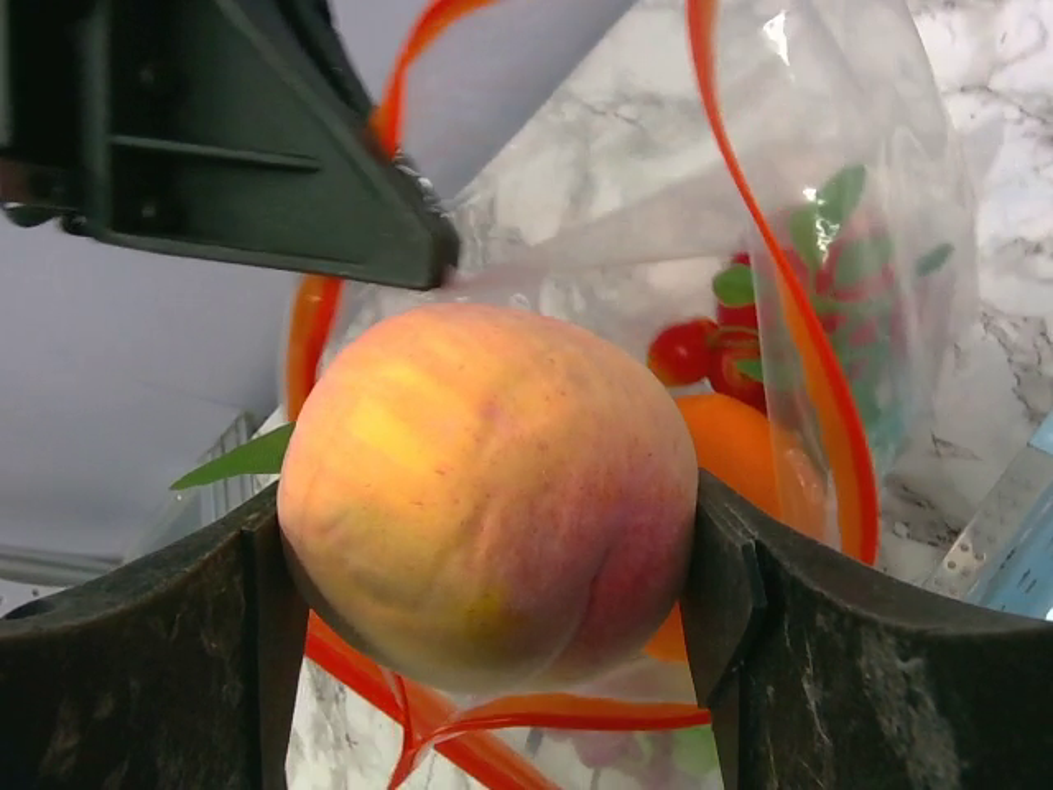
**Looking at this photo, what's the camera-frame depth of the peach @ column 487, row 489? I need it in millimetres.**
Around 98 millimetres

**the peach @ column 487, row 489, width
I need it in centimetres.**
Around 7.3 centimetres

